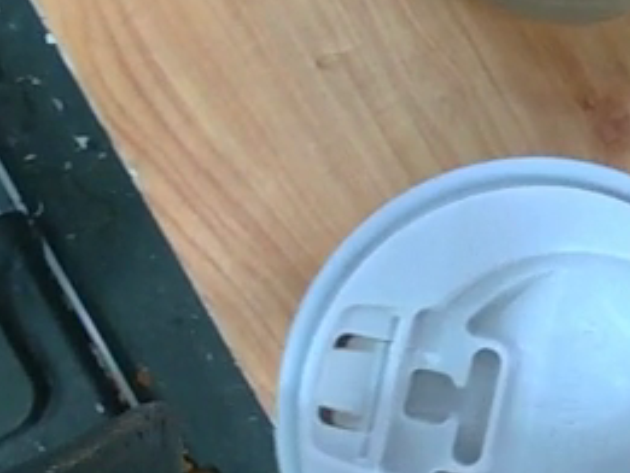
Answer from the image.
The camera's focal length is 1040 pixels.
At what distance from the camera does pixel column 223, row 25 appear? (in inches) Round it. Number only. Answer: 11
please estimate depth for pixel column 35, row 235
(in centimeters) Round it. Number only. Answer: 30
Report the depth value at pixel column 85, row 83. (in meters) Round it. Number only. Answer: 0.29
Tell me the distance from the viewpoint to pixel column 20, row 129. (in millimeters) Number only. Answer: 312
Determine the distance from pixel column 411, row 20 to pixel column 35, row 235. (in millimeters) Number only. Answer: 117
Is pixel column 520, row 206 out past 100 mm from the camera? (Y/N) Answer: Y
